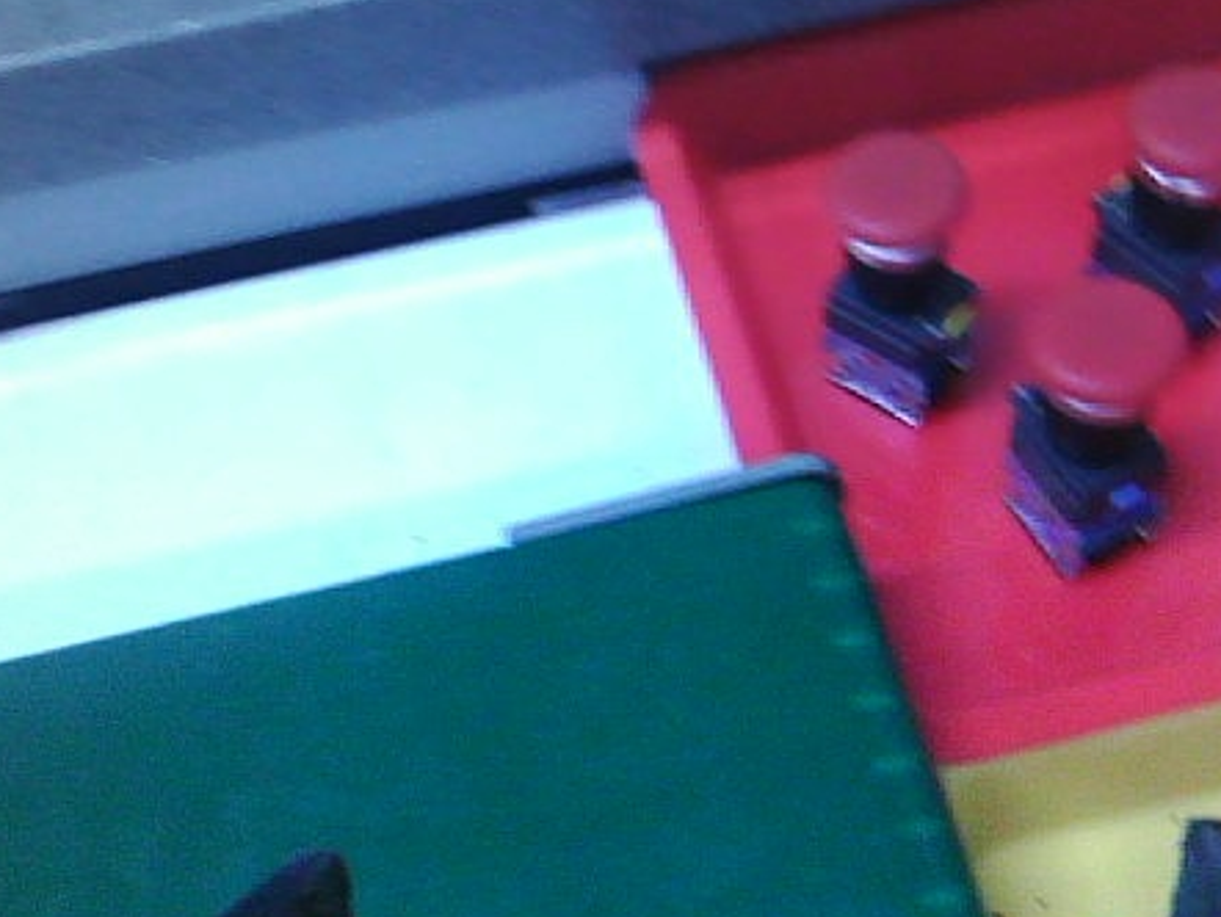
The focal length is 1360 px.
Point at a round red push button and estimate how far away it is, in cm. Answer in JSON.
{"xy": [1106, 341], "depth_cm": 32.1}
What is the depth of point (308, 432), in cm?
42.3
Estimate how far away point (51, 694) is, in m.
0.30
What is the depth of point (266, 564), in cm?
39.8
